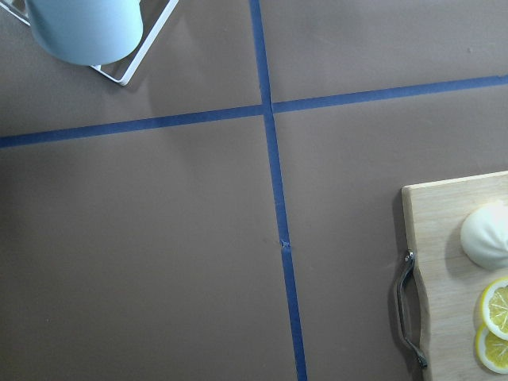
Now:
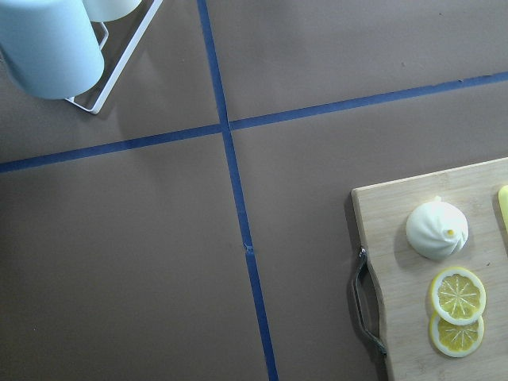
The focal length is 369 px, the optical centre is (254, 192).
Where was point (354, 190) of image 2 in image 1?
[405, 187]
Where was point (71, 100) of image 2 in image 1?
[98, 68]
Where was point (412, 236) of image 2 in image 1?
[468, 243]
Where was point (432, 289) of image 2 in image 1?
[482, 300]
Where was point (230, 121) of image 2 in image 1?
[273, 102]
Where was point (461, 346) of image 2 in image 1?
[507, 362]
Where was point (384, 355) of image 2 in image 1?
[424, 367]
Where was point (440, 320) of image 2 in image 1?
[488, 333]
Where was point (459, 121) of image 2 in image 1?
out of view
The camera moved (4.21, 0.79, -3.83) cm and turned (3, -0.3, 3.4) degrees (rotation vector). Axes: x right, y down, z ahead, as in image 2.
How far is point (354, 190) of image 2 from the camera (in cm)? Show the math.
Match in image 1: (405, 187)
Lens distortion: small
Without the rotation = (405, 187) rotated by (-3, 0.3, -3.4) degrees = (407, 197)
Disparity in x = 407 - 354 = 53 px
Pixels from centre = 407 - 254 = 153 px
Depth = (focal length · move right - pixels from centre · move ahead) / disparity = (369 · 4.21 - 153 · (-3.83)) / 53 = (1553.49 - (-585.99)) / 53 = 2139.48 / 53 = 40.4 cm
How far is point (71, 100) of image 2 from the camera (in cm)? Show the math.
Match in image 1: (98, 68)
Lens distortion: small
Without the rotation = (98, 68) rotated by (-3, 0.3, -3.4) degrees = (96, 99)
Disparity in x = 96 - 71 = 25 px
Pixels from centre = 96 - 254 = -158 px
Depth = (focal length · move right - pixels from centre · move ahead) / disparity = (369 · 4.21 - (-158) · (-3.83)) / 25 = (1553.49 - 605.14) / 25 = 948.35 / 25 = 37.9 cm
